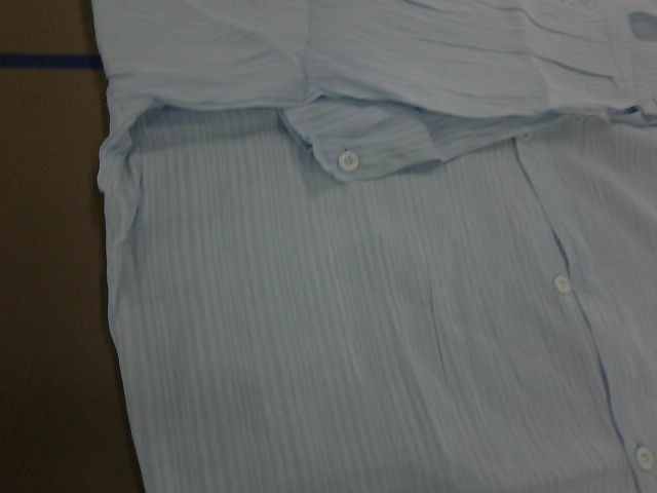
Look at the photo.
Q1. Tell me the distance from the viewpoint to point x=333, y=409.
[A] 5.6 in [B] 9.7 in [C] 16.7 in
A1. B

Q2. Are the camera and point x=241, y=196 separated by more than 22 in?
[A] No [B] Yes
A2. A

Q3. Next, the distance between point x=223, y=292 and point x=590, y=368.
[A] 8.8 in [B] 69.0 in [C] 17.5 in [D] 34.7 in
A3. A

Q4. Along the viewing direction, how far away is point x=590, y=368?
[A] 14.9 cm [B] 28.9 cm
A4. B

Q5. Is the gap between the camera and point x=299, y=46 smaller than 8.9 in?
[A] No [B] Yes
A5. A

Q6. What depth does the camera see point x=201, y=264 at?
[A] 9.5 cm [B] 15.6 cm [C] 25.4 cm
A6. C

